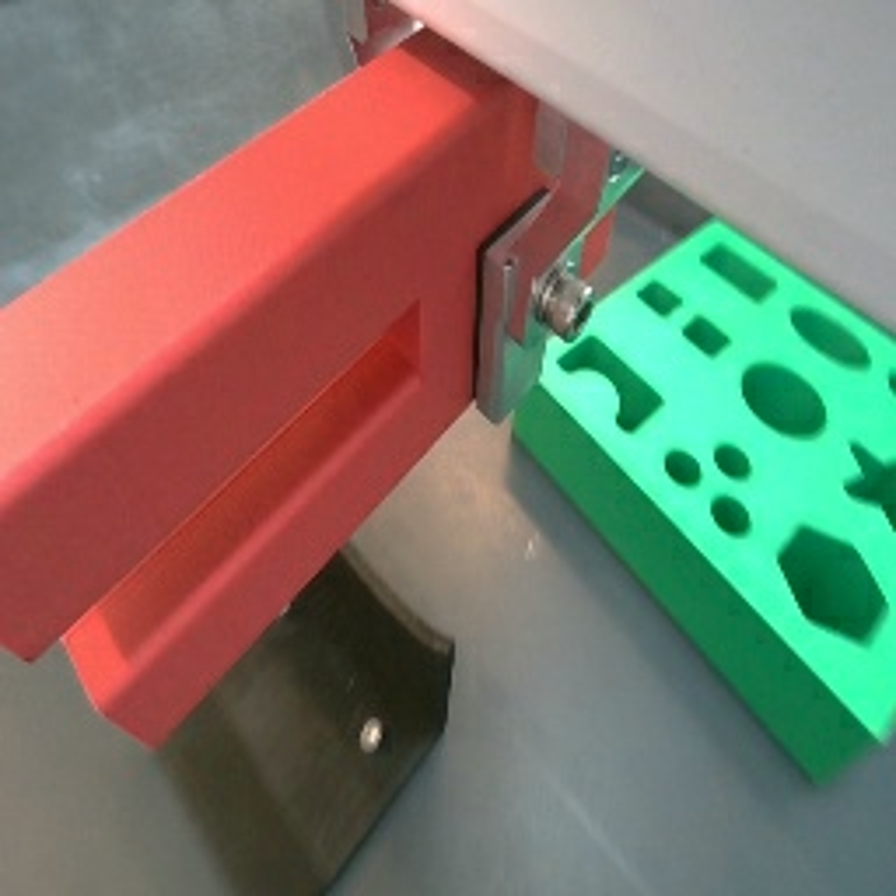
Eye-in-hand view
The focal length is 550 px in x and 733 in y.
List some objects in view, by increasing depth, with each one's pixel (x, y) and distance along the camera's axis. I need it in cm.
1. black plastic part: [292, 761]; 26.5 cm
2. green shape sorting block: [722, 421]; 33.3 cm

